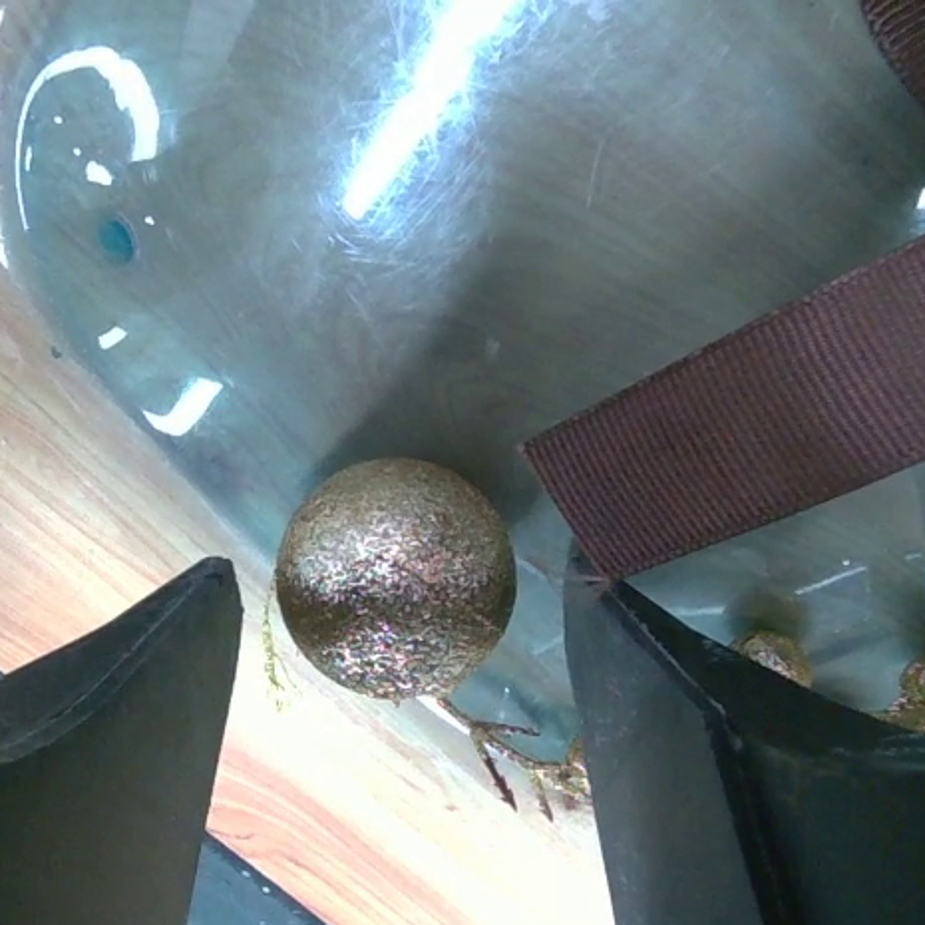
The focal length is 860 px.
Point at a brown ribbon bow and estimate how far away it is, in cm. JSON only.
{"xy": [886, 376], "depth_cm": 8.1}
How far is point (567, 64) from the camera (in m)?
0.109
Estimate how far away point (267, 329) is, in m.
0.146
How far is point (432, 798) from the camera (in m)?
0.204
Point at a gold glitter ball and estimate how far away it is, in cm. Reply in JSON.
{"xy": [394, 577], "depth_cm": 13.0}
